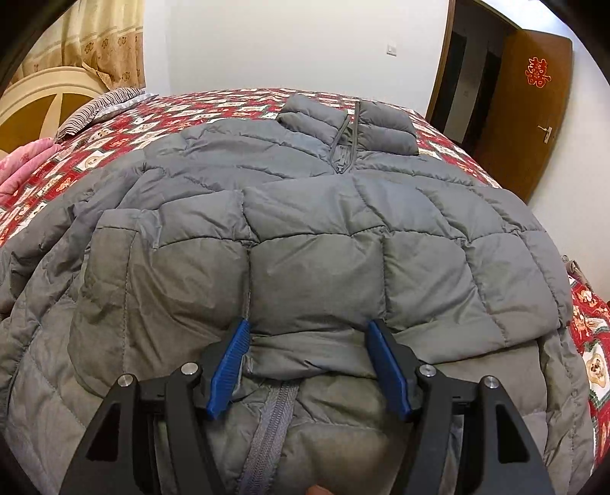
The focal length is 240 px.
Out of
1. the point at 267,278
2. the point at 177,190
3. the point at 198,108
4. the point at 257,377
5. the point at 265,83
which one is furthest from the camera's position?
the point at 265,83

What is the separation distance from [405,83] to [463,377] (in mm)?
2168

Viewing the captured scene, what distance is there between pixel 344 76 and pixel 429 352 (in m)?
2.072

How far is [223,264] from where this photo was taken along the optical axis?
4.40 inches

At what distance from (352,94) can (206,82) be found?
4.230ft

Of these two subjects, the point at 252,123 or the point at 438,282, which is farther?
the point at 252,123

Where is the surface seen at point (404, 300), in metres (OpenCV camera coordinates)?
(0.047, 0.019, 0.105)

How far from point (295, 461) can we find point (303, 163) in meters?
0.234

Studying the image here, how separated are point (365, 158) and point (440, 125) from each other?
12.336 ft

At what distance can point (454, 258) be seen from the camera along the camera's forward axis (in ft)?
0.395

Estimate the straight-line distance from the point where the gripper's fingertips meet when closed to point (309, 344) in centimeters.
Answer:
3.4

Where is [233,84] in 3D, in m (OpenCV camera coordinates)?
(-0.633, -1.531, 1.511)

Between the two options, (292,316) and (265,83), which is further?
(265,83)

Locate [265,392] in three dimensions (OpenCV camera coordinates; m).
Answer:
(-0.017, 0.052, 0.083)

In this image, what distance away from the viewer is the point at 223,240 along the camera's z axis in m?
0.119

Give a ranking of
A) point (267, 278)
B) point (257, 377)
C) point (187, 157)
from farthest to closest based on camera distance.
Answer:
1. point (187, 157)
2. point (267, 278)
3. point (257, 377)

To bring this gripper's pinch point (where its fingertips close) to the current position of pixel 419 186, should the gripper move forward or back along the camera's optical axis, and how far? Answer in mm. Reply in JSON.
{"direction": "forward", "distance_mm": 56}

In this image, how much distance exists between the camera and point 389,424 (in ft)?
0.236

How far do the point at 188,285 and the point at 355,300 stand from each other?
0.079m

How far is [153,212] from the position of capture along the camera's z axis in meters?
0.123

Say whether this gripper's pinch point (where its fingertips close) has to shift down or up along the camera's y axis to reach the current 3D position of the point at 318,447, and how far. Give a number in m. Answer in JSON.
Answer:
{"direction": "down", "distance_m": 0.032}

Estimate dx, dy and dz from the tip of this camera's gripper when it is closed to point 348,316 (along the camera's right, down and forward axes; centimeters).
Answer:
(1.8, -1.1, -2.4)

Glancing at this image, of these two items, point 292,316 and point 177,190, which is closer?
point 292,316

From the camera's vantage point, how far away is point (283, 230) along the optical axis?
12.7 centimetres

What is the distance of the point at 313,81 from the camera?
1.494m

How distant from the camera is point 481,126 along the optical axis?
7.639 feet

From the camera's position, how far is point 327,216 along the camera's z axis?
0.431ft
